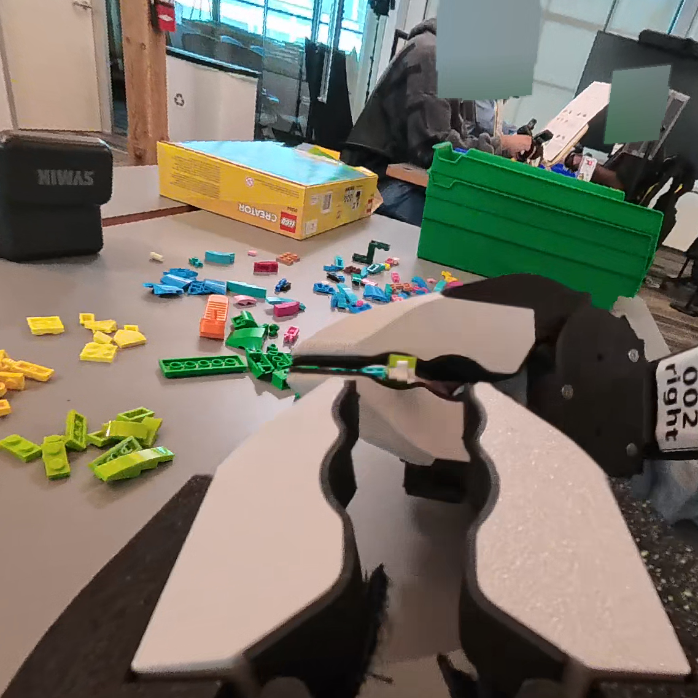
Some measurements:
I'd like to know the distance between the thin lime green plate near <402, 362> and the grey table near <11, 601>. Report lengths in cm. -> About 15.0 cm.
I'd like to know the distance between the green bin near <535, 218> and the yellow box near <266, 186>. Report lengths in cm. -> About 31.6 cm.
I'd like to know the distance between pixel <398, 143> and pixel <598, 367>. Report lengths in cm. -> About 206.4 cm.
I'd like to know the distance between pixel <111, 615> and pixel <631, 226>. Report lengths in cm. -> About 65.1 cm.
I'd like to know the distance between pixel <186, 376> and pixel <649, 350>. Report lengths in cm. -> About 49.0 cm.
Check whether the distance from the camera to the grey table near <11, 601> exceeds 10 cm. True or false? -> True.
